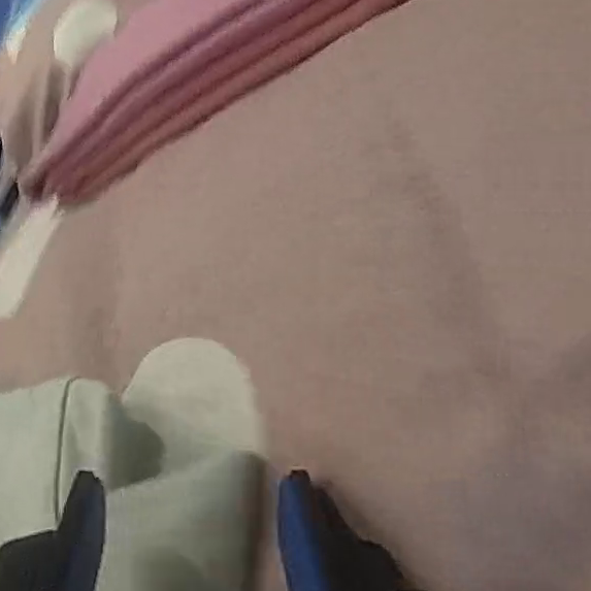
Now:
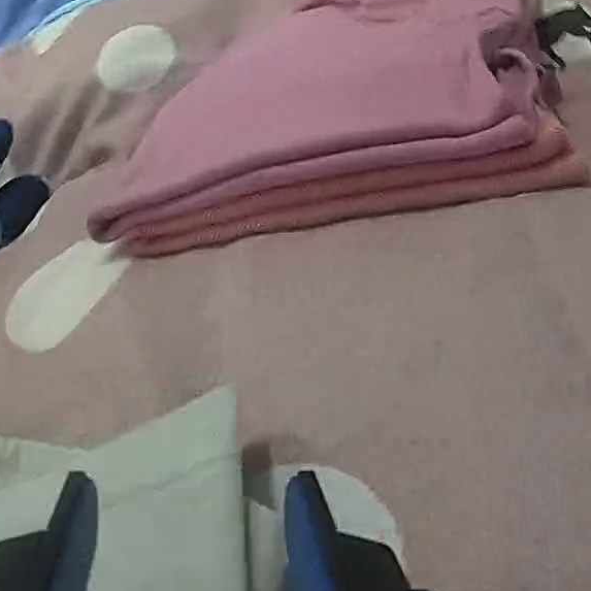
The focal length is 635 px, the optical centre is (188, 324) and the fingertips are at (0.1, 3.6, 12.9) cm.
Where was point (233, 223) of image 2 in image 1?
[136, 144]
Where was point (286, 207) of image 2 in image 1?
[175, 112]
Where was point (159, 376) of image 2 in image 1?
[78, 303]
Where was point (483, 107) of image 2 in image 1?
out of view
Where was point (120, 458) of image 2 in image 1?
[51, 390]
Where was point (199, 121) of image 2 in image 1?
[103, 68]
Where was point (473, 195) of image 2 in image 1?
[329, 36]
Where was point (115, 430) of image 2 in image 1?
[48, 362]
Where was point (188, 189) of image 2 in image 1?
[86, 131]
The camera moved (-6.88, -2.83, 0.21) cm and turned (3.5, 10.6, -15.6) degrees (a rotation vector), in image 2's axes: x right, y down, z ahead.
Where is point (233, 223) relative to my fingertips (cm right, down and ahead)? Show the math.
Same point in image 1: (136, 144)
Lens distortion: small
Without the rotation = (136, 144) rotated by (-3.5, -10.6, 15.6) degrees = (64, 157)
Shift in x = 64 − 233 = -169 px
Pixels from centre = 64 − 188 = -124 px
Depth = (focal length × move right − pixels from centre × move ahead) ÷ shift = (635 × (-6.88) − (-124) × 0.21) ÷ (-169) = (-4368.8 − (-26.04)) ÷ (-169) = -4342.76 ÷ (-169) = 25.7 cm
Right of the camera = (x − centre x) × depth ÷ focal length = (233 − 188) × 25.7 ÷ 635 = 1.8 cm
Down from the camera = (y − centre y) × depth ÷ focal length = (223 − 324) × 25.7 ÷ 635 = -4.1 cm
Offset = (right, down, depth) − fingertips = (1.8, -4.1, 25.7) − (0.1, 3.6, 12.9) = (1.7, -7.7, 12.8) cm
Between the fingers? no
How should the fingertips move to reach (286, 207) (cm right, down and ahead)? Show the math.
Same point in image 1: (175, 112)
Lens distortion: small
Without the rotation = (175, 112) rotated by (-3.5, -10.6, 15.6) degrees = (111, 140)
Shift in x = 111 − 286 = -175 px
Pixels from centre = 111 − 188 = -77 px
Depth = (focal length × move right − pixels from centre × move ahead) ÷ shift = (635 × (-6.88) − (-77) × 0.21) ÷ (-175) = (-4368.8 − (-16.17)) ÷ (-175) = -4352.63 ÷ (-175) = 24.9 cm
Right of the camera = (x − centre x) × depth ÷ focal length = (286 − 188) × 24.9 ÷ 635 = 3.8 cm
Down from the camera = (y − centre y) × depth ÷ focal length = (207 − 324) × 24.9 ÷ 635 = -4.6 cm
Offset = (right, down, depth) − fingertips = (3.8, -4.6, 24.9) − (0.1, 3.6, 12.9) = (3.7, -8.2, 12.0) cm
Between the fingers? no
